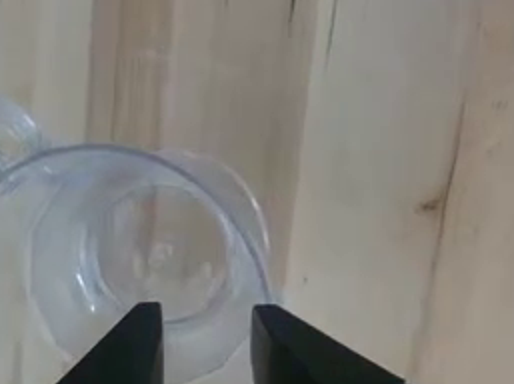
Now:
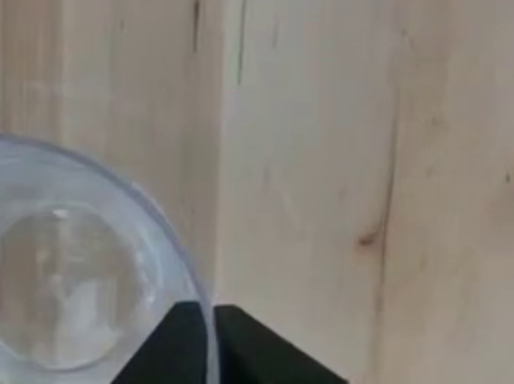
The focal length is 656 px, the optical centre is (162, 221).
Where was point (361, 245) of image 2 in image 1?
[422, 210]
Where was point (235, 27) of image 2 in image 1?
[326, 11]
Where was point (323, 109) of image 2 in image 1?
[399, 88]
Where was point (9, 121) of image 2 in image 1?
[120, 89]
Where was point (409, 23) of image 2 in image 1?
[484, 15]
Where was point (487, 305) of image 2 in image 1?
out of view
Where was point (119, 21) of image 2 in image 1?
[223, 0]
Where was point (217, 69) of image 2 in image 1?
[307, 48]
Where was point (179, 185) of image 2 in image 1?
[266, 148]
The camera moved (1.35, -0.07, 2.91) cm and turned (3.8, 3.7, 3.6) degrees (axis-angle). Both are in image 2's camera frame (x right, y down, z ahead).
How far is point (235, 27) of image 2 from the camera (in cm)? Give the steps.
Match in image 1: (326, 11)
Lens distortion: small
Corrected for the turn = (326, 11) rotated by (-3.8, -3.7, -3.6) degrees = (267, 52)
Disparity in x = 267 − 235 = 32 px
Pixels from centre = 267 − 162 = 105 px
Depth = (focal length × move right − pixels from centre × move ahead) / disparity = (656 × 1.35 − 105 × 2.91) / 32 = (885.6 − 305.55) / 32 = 580.05 / 32 = 18.1 cm
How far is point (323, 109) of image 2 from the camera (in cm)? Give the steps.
Match in image 1: (399, 88)
Lens distortion: small
Corrected for the turn = (399, 88) rotated by (-3.8, -3.7, -3.6) degrees = (343, 122)
Disparity in x = 343 − 323 = 20 px
Pixels from centre = 343 − 162 = 181 px
Depth = (focal length × move right − pixels from centre × move ahead) / disparity = (656 × 1.35 − 181 × 2.91) / 20 = (885.6 − 526.71) / 20 = 358.89 / 20 = 17.9 cm
